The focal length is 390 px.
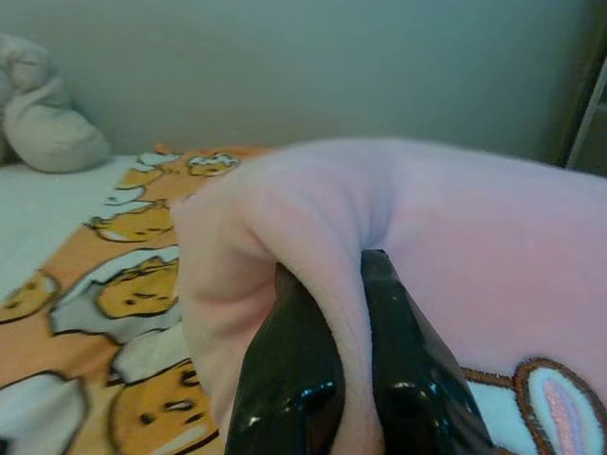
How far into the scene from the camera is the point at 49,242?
0.627 metres

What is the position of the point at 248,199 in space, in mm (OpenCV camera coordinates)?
(-13, -6, 88)

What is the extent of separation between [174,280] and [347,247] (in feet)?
1.618

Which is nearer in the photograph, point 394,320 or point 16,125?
point 394,320

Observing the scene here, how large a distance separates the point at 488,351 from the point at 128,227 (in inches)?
26.81

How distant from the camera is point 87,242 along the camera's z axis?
24.46 inches

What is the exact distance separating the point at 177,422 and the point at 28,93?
3.081ft

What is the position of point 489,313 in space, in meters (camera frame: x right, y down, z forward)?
(0.049, 0.023, 0.104)

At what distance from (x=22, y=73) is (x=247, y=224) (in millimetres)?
1100

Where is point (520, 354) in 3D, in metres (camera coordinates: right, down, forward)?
(0.054, 0.032, 0.098)

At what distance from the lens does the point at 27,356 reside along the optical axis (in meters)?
0.391

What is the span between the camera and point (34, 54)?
91.0cm

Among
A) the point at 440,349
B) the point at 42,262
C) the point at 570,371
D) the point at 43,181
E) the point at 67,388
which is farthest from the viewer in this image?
the point at 43,181

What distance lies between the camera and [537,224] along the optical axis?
0.415ft

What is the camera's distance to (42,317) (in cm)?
44.9

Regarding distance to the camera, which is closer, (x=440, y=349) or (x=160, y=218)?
(x=440, y=349)

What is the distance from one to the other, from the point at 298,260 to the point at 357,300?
13mm

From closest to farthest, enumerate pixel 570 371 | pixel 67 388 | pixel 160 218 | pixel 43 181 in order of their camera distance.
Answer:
1. pixel 570 371
2. pixel 67 388
3. pixel 160 218
4. pixel 43 181

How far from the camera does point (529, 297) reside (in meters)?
0.110

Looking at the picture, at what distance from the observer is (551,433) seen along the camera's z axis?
85mm

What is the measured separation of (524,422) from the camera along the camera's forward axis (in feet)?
0.279

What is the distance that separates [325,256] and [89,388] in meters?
0.383

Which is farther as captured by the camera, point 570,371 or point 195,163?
point 195,163
